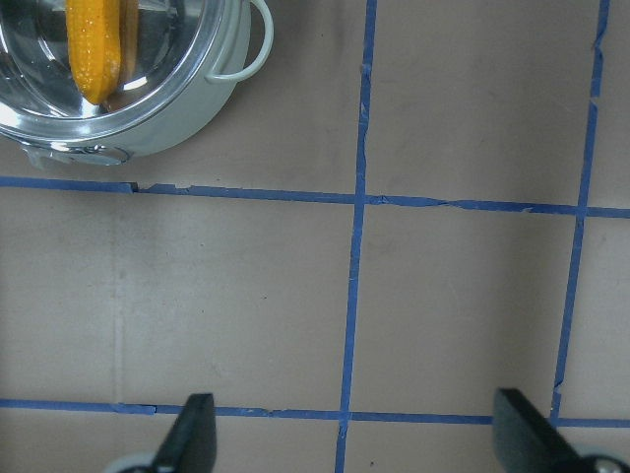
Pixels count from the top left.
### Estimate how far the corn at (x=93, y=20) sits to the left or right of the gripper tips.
0.191 m left

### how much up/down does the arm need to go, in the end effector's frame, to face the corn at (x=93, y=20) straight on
0.211 m up

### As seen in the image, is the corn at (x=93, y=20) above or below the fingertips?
above

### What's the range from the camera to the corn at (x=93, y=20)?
0.359 m

